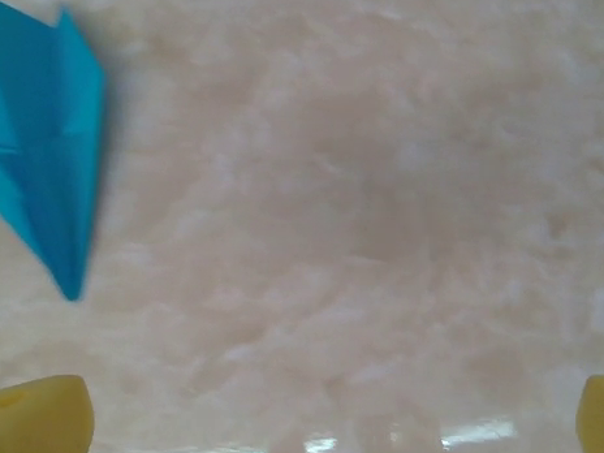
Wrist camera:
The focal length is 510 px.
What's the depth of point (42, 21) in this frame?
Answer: around 355 millimetres
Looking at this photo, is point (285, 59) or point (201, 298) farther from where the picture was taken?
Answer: point (285, 59)
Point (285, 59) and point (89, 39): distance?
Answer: around 135 millimetres
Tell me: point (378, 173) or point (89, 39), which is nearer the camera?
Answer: point (378, 173)
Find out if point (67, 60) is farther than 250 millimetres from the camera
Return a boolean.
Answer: true
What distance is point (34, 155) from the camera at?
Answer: around 312 millimetres
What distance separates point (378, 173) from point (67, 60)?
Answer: around 214 millimetres
